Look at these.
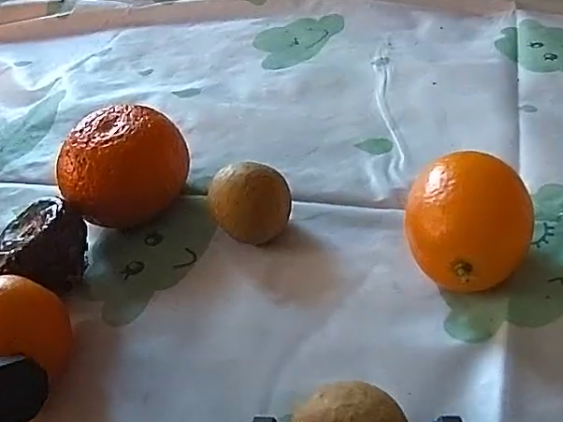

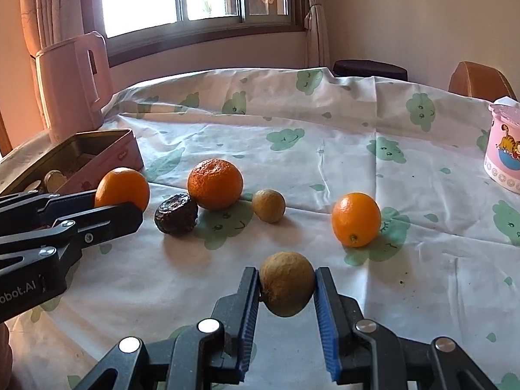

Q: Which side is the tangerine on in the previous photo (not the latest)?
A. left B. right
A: B
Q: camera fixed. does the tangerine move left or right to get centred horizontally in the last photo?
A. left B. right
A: B
